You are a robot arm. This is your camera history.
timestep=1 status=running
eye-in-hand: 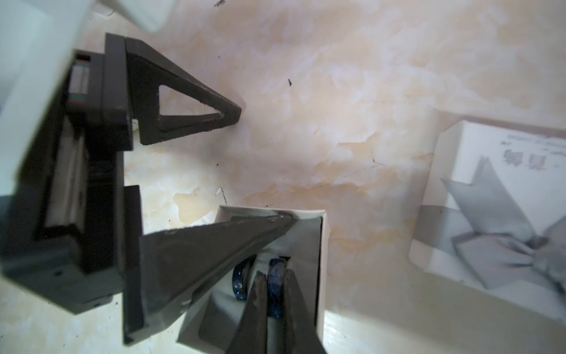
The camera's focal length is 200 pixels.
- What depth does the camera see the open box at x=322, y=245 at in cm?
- about 10.5 cm
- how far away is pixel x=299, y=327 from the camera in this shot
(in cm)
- about 6.2 cm
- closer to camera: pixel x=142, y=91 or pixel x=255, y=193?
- pixel x=142, y=91
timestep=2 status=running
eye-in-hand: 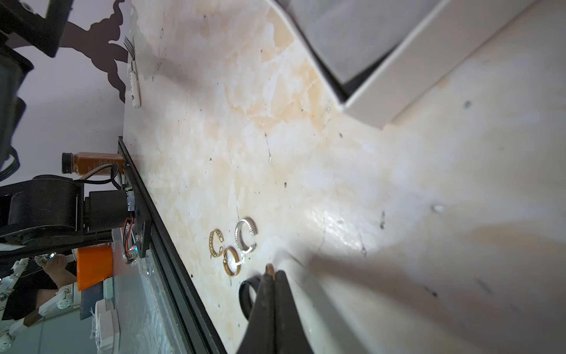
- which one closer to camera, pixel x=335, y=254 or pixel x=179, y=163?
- pixel x=335, y=254
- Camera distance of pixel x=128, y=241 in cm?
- about 34.1 cm
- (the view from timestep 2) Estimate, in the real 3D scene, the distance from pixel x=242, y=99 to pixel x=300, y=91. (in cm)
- about 5.3 cm
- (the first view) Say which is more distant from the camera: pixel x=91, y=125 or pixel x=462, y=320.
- pixel x=462, y=320
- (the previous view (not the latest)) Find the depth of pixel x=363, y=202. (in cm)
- about 13.3 cm
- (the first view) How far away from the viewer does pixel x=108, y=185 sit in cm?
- about 8.9 cm
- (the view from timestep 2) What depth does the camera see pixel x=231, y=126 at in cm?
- about 15.0 cm
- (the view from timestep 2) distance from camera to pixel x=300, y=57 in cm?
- about 10.4 cm
